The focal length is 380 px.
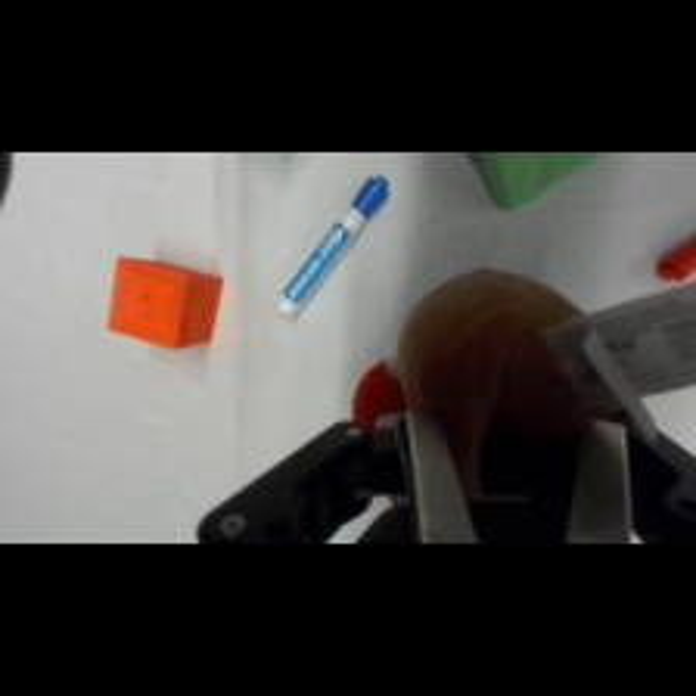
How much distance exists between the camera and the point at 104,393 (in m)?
0.34

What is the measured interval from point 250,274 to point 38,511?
12.82 inches

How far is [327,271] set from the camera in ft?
0.98

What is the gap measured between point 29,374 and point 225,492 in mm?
216

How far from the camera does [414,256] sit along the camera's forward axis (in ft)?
0.94

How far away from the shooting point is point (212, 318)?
1.028ft

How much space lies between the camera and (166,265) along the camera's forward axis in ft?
0.97

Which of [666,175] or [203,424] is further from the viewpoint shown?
[203,424]

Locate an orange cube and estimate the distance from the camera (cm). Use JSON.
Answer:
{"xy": [163, 302], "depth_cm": 26.9}

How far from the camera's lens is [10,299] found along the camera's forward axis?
34.4 cm

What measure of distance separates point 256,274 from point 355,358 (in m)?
0.11

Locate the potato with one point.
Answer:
(483, 365)

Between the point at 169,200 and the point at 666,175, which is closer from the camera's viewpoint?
the point at 666,175

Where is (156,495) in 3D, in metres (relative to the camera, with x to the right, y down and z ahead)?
(-0.181, 0.135, 0.353)

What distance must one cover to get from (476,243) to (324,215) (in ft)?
0.39

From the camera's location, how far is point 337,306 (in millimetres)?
302

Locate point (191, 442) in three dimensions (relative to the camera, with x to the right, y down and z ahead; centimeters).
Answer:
(-14.3, 8.2, 33.9)

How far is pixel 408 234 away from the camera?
0.29 m
